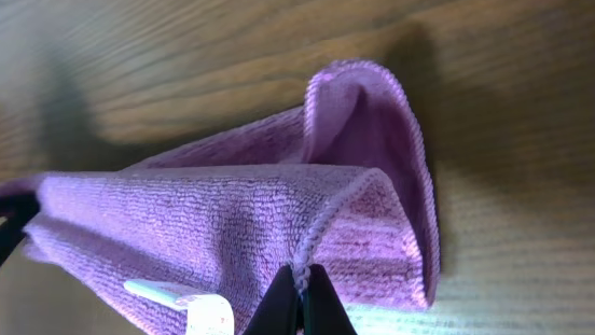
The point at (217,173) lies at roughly 15cm from the camera.
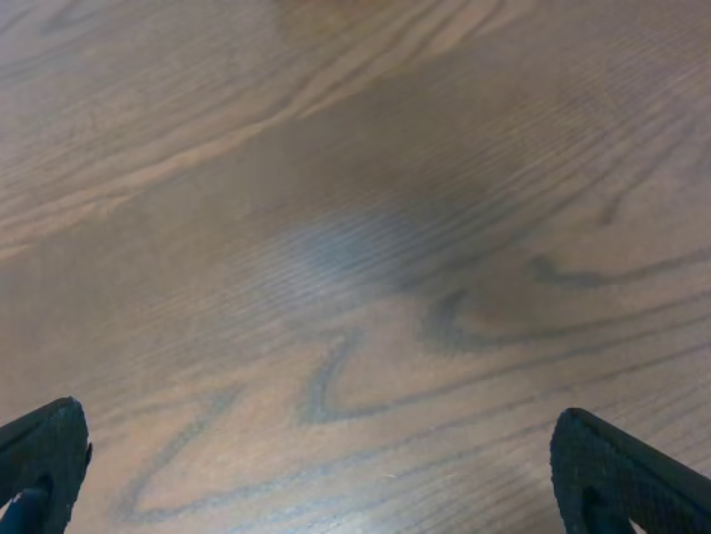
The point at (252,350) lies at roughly 32cm from the camera.
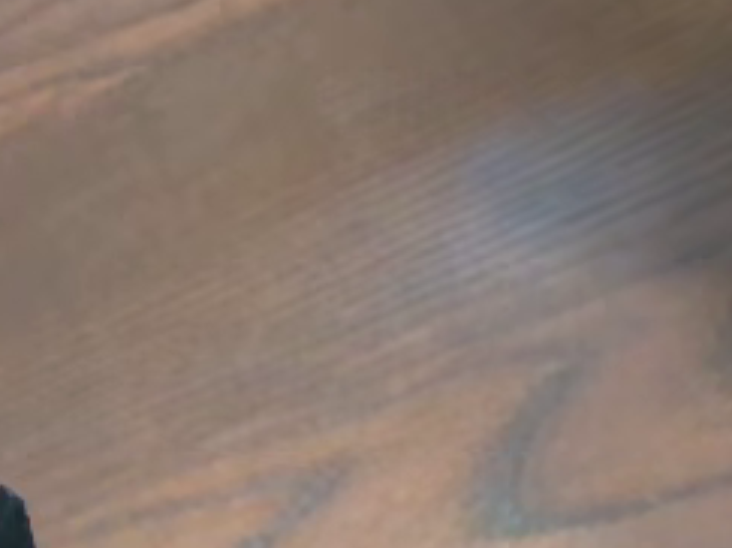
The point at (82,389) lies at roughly 37cm from the camera.
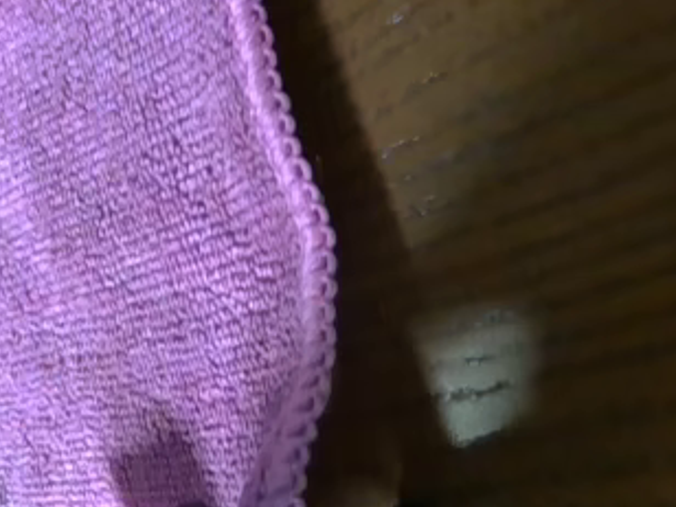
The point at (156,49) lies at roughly 10cm from the camera.
